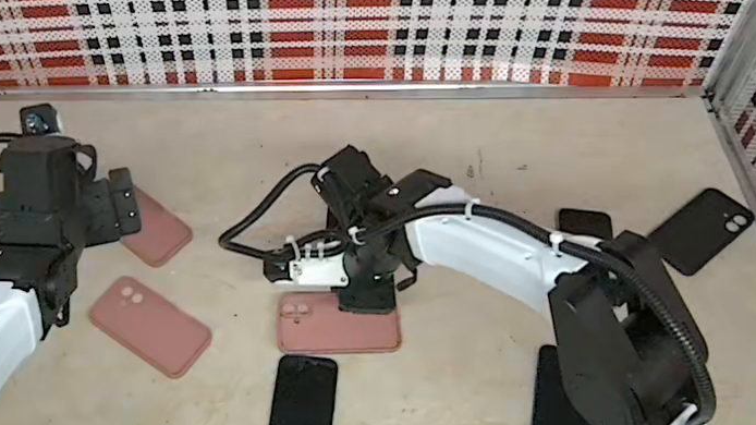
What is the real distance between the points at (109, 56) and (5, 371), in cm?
75.7
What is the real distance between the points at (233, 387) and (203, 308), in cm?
11.2
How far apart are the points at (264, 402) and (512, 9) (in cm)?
67.5
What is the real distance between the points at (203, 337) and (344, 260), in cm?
21.4
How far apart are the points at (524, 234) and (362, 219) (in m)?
0.166
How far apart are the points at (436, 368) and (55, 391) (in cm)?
45.0
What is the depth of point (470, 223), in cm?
67.4
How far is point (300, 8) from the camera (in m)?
1.174
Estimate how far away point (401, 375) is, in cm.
94.2
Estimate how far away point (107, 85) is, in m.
1.279
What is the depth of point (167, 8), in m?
1.176
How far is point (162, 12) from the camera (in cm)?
117.8
